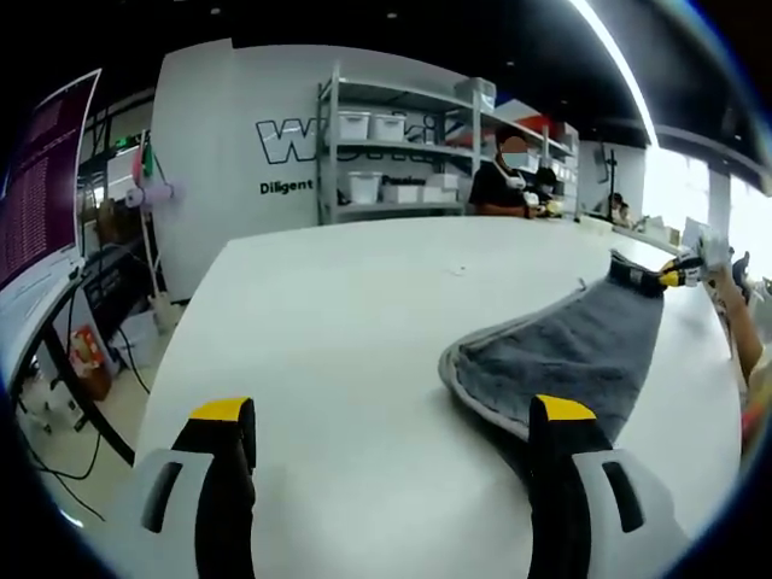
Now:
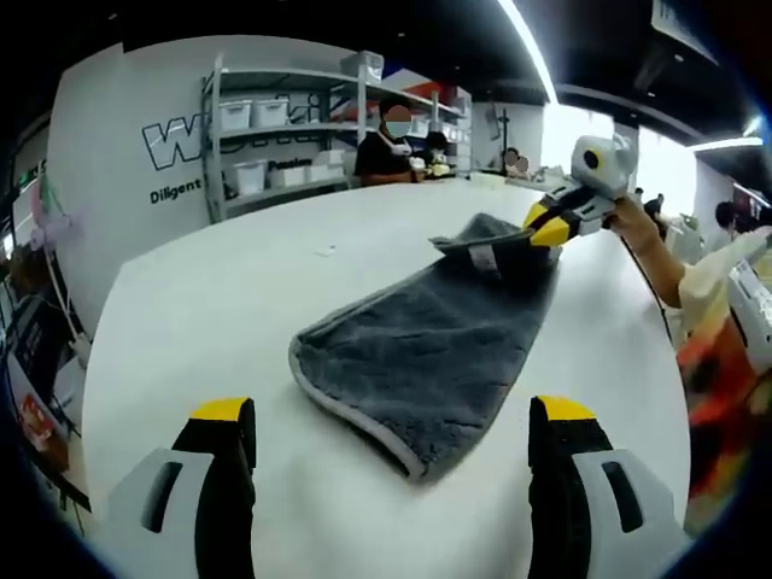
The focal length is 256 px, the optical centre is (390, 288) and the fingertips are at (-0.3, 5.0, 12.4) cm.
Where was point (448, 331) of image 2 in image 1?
[580, 365]
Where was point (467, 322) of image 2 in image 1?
[593, 359]
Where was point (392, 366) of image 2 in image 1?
[536, 389]
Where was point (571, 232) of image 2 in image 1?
[678, 281]
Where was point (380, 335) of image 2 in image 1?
[529, 359]
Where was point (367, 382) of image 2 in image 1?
[517, 399]
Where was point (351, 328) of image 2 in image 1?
[499, 348]
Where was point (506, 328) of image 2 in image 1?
[624, 369]
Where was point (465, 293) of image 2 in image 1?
[592, 332]
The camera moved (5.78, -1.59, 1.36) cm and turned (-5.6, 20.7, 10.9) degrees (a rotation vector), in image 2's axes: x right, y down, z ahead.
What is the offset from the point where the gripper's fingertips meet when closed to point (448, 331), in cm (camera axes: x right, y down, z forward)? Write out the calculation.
Match in image 1: (580, 365)
Lens distortion: too large to triangulate
Depth ≈ 22.2 cm
Right of the camera = (x - centre x) * depth / focal length = (448 - 390) * 22.2 / 256 = 5.0 cm
Down from the camera = (y - centre y) * depth / focal length = (331 - 288) * 22.2 / 256 = 3.7 cm
From the fingertips = (right, down, depth) - fingertips = (5.0, 3.7, 22.2) - (-0.3, 5.0, 12.4) = (5.3, -1.3, 9.8) cm
Between the fingers? no
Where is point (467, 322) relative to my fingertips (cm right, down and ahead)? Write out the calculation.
Match in image 1: (593, 359)
Lens distortion: too large to triangulate
Depth ≈ 23.8 cm
Right of the camera ≈ 7.4 cm
Down from the camera ≈ 3.3 cm
From the fingertips = (right, down, depth) - fingertips = (7.4, 3.3, 23.8) - (-0.3, 5.0, 12.4) = (7.7, -1.7, 11.4) cm
Between the fingers? no
